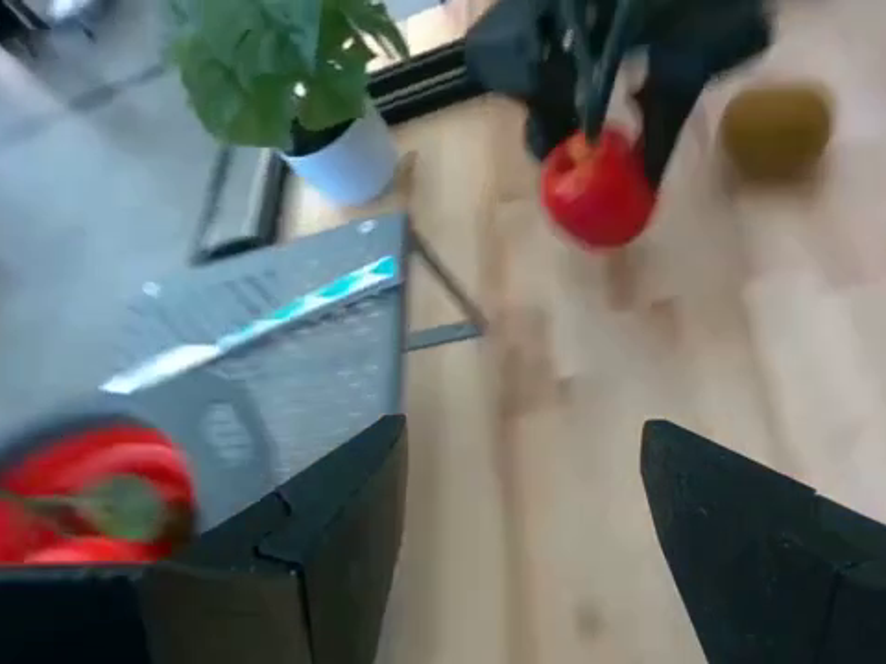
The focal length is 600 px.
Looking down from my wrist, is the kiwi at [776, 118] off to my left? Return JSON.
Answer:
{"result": false}
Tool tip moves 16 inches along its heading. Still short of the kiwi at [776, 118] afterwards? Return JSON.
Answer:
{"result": false}
